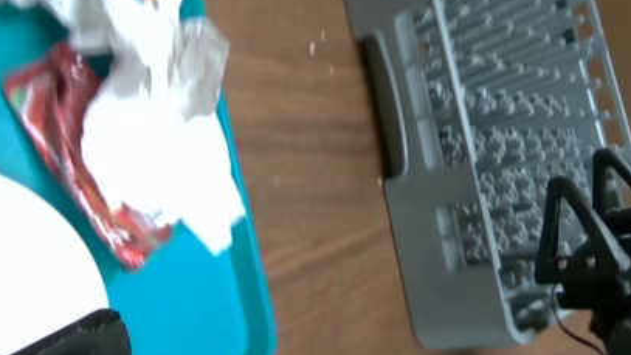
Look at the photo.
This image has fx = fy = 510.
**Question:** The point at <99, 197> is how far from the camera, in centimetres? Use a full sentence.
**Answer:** In this image, the depth of the point at <99, 197> is roughly 30.4 cm.

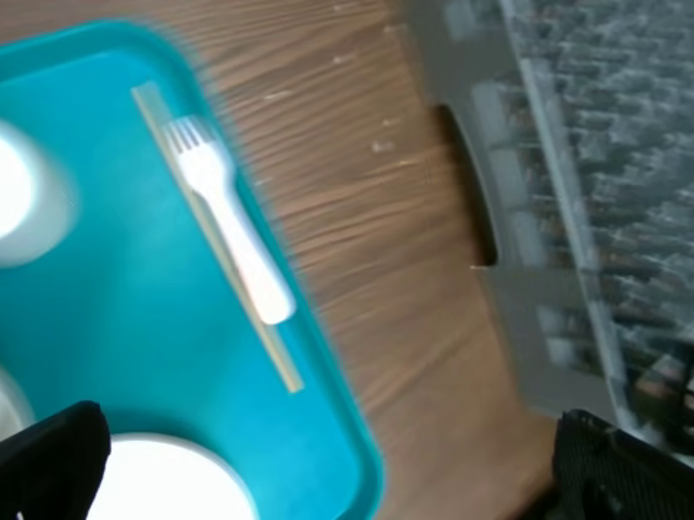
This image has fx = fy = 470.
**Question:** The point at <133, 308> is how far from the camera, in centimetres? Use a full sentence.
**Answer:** In this image, the depth of the point at <133, 308> is roughly 30.6 cm.

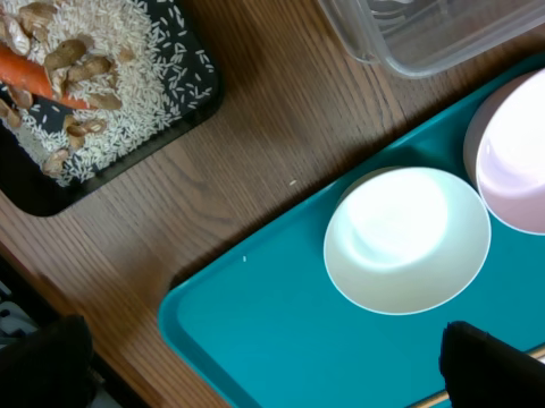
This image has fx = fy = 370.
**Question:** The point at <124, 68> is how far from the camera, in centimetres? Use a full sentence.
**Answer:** In this image, the depth of the point at <124, 68> is roughly 26.4 cm.

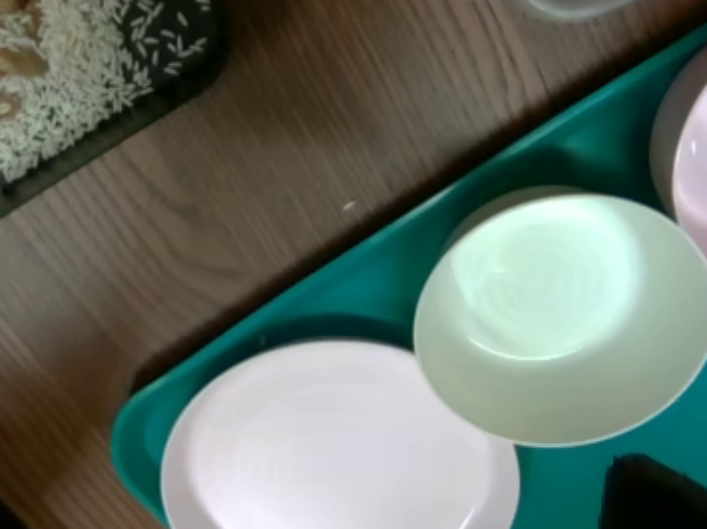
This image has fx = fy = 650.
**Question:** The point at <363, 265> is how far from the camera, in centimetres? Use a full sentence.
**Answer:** In this image, the depth of the point at <363, 265> is roughly 30.9 cm.

